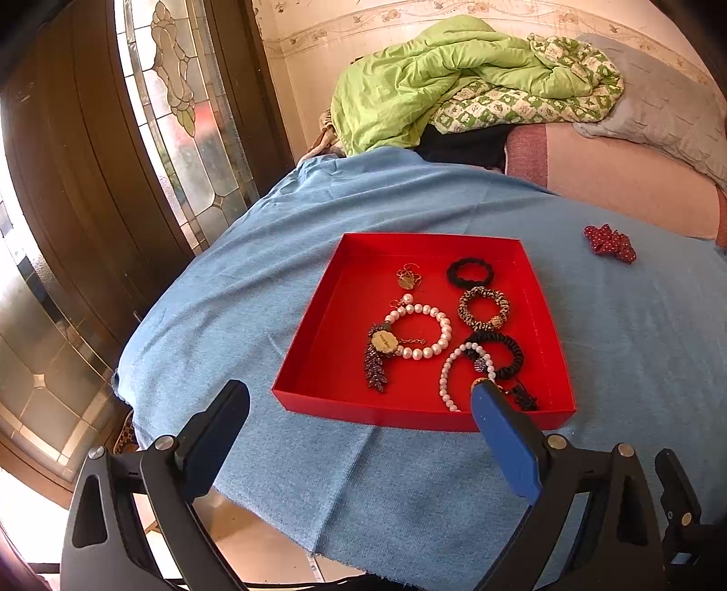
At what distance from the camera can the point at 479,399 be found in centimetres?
10.3

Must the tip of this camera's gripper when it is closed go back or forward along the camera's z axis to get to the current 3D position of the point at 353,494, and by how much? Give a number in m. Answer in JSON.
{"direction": "forward", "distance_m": 0.040}

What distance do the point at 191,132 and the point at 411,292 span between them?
888 mm

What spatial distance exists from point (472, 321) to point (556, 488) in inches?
8.87

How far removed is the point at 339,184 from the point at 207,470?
581mm

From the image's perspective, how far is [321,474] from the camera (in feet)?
0.609

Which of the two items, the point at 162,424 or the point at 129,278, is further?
the point at 129,278

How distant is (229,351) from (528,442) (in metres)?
0.299

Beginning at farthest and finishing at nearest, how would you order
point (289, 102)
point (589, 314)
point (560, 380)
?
point (289, 102) > point (589, 314) > point (560, 380)

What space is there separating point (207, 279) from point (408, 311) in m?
0.311

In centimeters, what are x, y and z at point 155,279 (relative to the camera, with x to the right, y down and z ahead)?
(-63.7, -7.5, 69.0)

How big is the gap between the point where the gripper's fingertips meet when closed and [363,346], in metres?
0.137

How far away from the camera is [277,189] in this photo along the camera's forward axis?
0.649 m

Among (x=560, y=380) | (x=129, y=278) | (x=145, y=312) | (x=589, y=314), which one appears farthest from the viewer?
(x=145, y=312)

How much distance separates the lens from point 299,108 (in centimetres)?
99.1

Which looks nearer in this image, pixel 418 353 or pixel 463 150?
pixel 418 353

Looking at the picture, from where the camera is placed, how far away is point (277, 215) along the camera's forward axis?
511 millimetres

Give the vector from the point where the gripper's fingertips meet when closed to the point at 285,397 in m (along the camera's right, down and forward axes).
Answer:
(-0.060, 0.039, 0.075)

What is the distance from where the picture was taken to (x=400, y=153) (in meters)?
0.614

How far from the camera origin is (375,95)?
1.929 ft

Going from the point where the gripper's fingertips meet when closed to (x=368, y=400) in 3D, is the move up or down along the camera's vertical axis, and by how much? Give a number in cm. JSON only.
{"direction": "down", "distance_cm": 4.7}

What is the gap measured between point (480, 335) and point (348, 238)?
8.35 inches

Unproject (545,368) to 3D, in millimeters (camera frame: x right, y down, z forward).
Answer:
(171, 60, 214)

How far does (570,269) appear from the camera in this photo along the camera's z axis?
12.18 inches

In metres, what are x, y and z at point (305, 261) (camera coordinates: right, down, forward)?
(-0.078, -0.057, 0.376)

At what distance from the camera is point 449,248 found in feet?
1.133

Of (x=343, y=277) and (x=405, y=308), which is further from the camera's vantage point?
(x=343, y=277)
